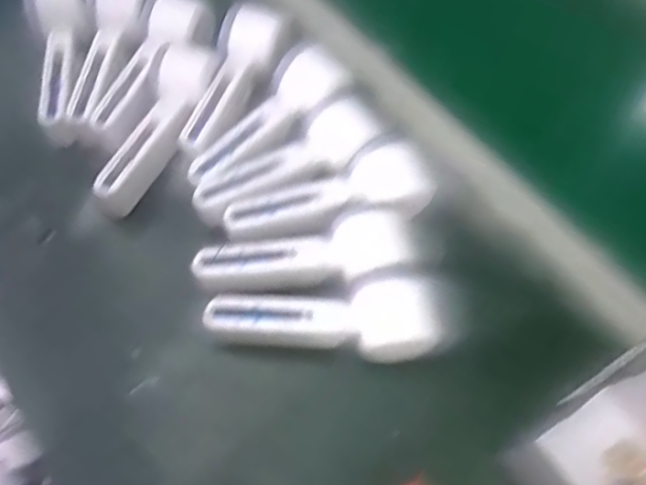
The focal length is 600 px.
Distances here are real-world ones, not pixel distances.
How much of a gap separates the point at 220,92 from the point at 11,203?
0.20 metres

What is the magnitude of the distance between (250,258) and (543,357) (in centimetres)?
23.3

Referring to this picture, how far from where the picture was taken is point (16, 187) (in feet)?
1.61

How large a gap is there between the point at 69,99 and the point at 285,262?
23.4cm

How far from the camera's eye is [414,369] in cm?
44.5

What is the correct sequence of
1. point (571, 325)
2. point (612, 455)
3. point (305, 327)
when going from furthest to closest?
1. point (571, 325)
2. point (305, 327)
3. point (612, 455)

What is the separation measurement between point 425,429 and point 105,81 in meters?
0.38

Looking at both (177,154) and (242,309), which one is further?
(177,154)

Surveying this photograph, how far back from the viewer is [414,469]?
42.9 cm

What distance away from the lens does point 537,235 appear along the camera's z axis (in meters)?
0.50

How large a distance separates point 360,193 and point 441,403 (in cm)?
16.9

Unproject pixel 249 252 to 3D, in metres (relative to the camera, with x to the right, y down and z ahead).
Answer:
(-0.056, 0.007, 0.448)

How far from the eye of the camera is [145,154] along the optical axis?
1.567ft

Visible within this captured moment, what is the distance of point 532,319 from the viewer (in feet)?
1.55

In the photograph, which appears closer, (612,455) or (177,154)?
(612,455)

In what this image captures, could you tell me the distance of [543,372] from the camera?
1.512 feet

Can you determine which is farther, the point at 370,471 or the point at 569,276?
the point at 569,276

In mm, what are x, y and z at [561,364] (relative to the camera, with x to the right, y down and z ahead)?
(177, 92, 463)

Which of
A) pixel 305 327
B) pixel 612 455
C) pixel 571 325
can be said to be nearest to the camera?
pixel 612 455

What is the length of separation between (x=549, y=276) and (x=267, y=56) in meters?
0.30

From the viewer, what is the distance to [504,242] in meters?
0.49

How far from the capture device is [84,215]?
476mm

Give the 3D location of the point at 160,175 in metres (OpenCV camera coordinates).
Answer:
(-0.139, -0.057, 0.500)
